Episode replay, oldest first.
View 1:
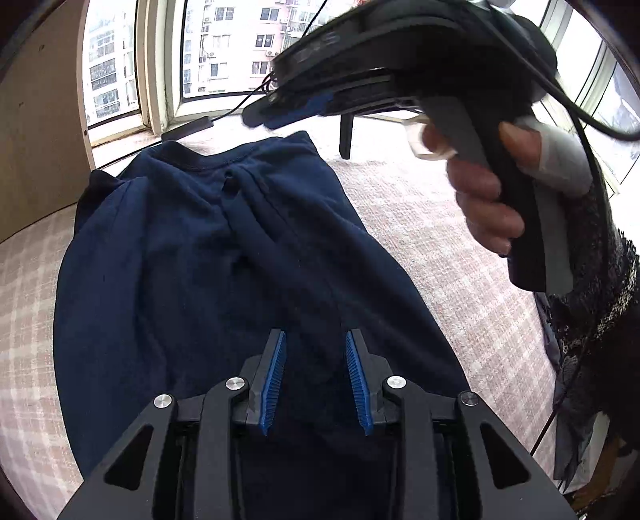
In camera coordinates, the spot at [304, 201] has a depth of 18.2 centimetres.
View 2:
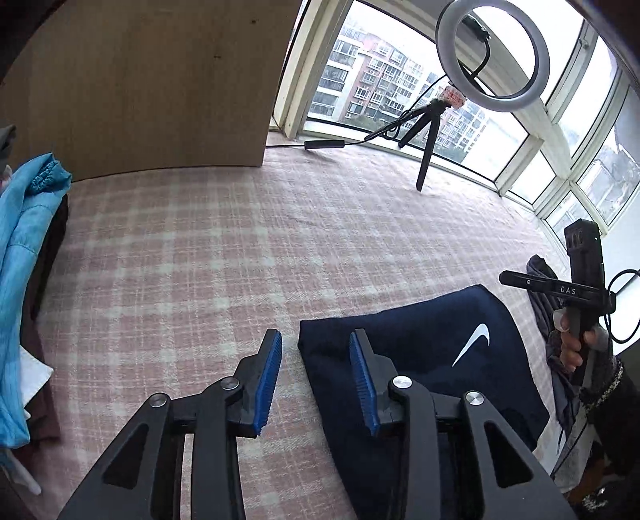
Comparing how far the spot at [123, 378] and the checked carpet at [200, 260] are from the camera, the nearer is the spot at [123, 378].
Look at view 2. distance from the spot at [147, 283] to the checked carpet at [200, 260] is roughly 5.6 centimetres
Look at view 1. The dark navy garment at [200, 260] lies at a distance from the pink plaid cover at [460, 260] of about 25.6 centimetres.
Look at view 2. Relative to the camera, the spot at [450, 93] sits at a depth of 30.5 centimetres.
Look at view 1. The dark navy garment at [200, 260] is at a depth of 16.4 centimetres.
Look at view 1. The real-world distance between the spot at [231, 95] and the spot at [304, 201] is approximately 30.6 centimetres.
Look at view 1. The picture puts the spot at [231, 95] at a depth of 31.8 centimetres.
